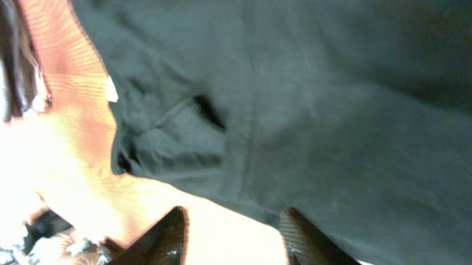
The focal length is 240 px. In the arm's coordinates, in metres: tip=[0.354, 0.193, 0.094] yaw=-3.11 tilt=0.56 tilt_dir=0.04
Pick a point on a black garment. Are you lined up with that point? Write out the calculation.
Black garment: at (293, 106)
Going straight down, the gripper lands at: (309, 130)
Error right in the picture ≈ -0.014 m
Error up in the picture ≈ 0.015 m
Picture right, in the arm's axes = (cos(yaw), sin(yaw)) = (cos(-3.11), sin(-3.11)) = (-1.000, -0.032)
Picture up, in the arm's axes = (-sin(yaw), cos(yaw)) = (0.032, -1.000)
Move = error right × picture right + error up × picture up = -0.014 × (-1.000, -0.032) + 0.015 × (0.032, -1.000) = (0.014, -0.015) m
Target = tip + move = (0.354, 0.193) + (0.014, -0.015) = (0.368, 0.178) m
Distance to move = √(0.014² + (-0.015)²) = 0.021 m
Lined up (within 0.02 m)? 0.021 ≥ 0.02, so no
